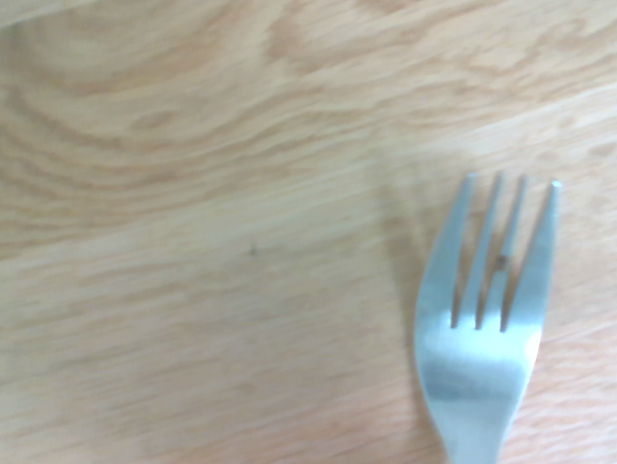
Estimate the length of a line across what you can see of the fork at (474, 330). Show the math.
Actual size ≈ 2.8 cm
Opposite edges: (415, 320), (539, 341)
Size in pixels = √((539 − 415)² + (341 − 320)²) = 126 px
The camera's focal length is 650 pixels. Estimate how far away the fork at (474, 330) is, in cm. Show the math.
Distance from the camera = focal length × actual size ÷ size in pixels = 650 × 2.8 ÷ 126 = 14.4 cm
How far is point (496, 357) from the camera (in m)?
0.143
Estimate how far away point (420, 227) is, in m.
0.146
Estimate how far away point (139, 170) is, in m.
0.145
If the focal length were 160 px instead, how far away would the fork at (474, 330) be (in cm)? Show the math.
Distance from the camera = focal length × actual size ÷ size in pixels = 160 × 2.8 ÷ 126 = 3.6 cm
